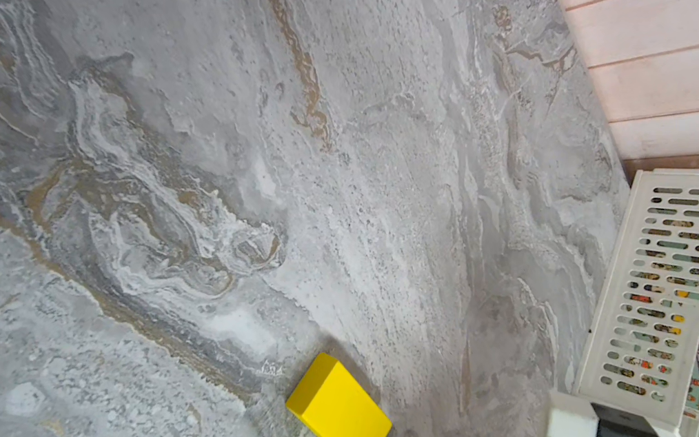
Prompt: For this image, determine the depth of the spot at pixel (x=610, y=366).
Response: Somewhere near 0.44m.

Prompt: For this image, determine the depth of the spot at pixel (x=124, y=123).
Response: Somewhere near 0.17m.

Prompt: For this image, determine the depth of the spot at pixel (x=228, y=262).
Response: Somewhere near 0.20m.

